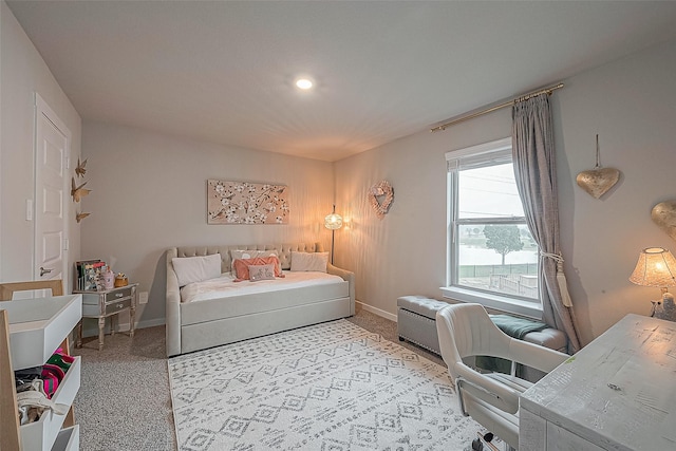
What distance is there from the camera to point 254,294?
3.32 meters

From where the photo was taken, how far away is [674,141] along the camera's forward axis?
6.15ft

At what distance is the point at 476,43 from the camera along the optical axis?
1899mm

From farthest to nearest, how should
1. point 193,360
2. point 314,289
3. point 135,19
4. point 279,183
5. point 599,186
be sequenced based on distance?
point 279,183
point 314,289
point 193,360
point 599,186
point 135,19

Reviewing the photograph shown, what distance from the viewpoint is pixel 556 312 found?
233 cm

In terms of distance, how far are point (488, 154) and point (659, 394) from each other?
2.43 m

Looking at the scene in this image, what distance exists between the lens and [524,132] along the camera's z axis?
252 cm

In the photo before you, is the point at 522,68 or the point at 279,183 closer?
the point at 522,68

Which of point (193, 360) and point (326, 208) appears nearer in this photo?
point (193, 360)

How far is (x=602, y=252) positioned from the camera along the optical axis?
217cm

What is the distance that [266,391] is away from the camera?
7.35 feet

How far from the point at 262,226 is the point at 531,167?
141 inches

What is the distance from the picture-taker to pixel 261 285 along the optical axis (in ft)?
11.5

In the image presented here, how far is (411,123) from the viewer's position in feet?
10.9

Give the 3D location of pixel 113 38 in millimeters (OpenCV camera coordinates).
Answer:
(-1467, -1222, 1870)

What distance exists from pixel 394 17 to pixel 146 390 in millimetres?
3154

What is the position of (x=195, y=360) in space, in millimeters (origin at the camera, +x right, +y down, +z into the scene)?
(-1366, 1300, 2750)

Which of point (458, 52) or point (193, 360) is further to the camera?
point (193, 360)

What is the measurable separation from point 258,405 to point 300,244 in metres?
2.96

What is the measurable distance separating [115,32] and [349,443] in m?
2.92

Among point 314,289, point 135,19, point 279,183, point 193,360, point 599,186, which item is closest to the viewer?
point 135,19

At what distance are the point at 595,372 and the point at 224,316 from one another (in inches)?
119

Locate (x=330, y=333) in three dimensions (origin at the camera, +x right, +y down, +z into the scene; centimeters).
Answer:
(-10, 131, 346)
